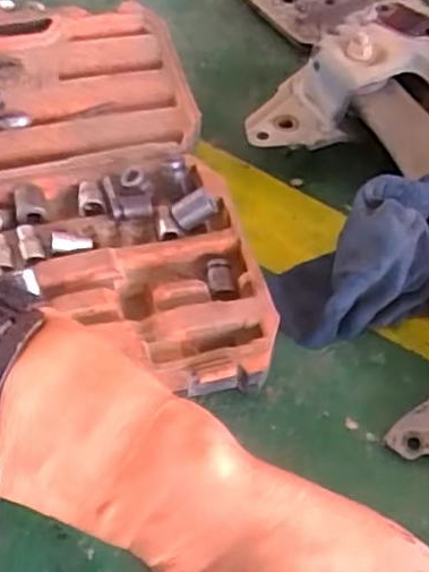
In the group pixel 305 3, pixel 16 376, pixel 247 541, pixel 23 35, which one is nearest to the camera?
pixel 247 541

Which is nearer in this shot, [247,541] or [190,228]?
[247,541]

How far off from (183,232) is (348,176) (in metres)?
0.223

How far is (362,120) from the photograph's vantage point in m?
0.779

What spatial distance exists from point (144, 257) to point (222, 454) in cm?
49.3

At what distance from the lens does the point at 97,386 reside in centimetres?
21.2

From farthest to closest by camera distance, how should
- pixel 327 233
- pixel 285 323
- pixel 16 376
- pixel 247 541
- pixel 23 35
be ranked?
pixel 23 35 → pixel 327 233 → pixel 285 323 → pixel 16 376 → pixel 247 541

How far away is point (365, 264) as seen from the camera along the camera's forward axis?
24.84 inches

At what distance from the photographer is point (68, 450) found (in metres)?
0.212

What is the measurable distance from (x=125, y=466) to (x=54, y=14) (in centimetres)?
81.1

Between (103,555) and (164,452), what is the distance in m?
0.376

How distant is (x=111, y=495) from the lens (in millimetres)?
211

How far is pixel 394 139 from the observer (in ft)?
2.519

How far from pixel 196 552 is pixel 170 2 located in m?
0.942

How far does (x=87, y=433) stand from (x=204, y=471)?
4.0 centimetres

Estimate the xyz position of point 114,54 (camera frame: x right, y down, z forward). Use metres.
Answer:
(-0.118, -0.276, 0.886)

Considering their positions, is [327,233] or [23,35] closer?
[327,233]

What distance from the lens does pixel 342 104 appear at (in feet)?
2.583

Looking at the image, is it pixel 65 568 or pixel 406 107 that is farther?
pixel 406 107

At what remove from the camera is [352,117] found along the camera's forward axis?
0.801m

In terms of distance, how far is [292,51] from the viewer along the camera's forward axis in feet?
3.136

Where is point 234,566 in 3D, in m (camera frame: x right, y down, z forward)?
(0.006, 0.086, 0.195)

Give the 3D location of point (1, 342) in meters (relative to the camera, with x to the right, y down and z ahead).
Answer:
(-0.066, 0.018, 0.215)
